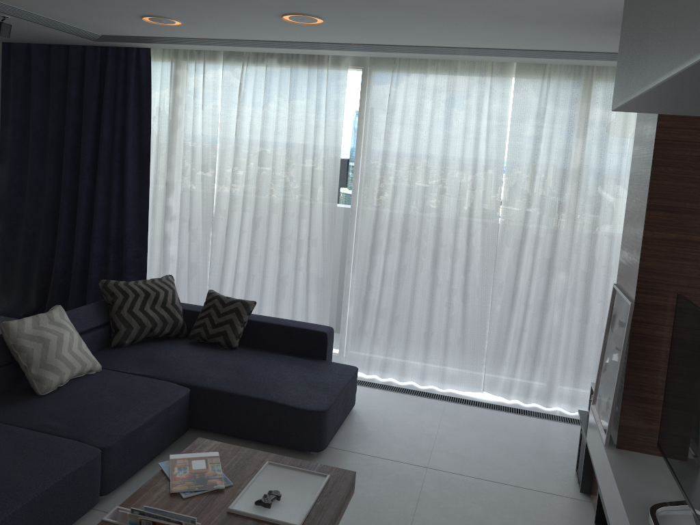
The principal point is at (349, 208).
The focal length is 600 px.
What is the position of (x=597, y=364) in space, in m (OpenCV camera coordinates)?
(1.83, 1.15, 4.45)

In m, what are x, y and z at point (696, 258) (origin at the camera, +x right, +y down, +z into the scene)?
(1.56, 0.22, 2.72)

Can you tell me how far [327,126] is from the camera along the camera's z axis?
16.1 ft

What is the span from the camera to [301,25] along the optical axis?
375cm

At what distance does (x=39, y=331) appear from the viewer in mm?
3448

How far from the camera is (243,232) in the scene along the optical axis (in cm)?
517

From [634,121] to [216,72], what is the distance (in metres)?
3.32

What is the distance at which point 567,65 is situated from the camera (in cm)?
439

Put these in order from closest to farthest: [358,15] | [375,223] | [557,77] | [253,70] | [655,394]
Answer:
[655,394] < [358,15] < [557,77] < [375,223] < [253,70]

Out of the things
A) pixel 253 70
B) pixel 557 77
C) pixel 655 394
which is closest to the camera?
pixel 655 394

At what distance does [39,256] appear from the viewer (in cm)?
561

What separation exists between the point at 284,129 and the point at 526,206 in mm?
2052

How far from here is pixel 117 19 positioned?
4.04 metres

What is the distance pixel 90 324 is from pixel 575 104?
372 centimetres

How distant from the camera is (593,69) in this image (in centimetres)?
433

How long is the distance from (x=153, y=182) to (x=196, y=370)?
6.97 feet

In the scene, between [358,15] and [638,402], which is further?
[358,15]

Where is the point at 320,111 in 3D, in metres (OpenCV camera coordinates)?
(-0.24, -0.79, 4.90)

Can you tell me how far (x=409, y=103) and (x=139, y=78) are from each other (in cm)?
240

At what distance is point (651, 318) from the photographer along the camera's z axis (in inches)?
109

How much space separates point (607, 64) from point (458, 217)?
4.92 ft

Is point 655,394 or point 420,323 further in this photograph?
point 420,323

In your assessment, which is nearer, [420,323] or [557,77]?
[557,77]
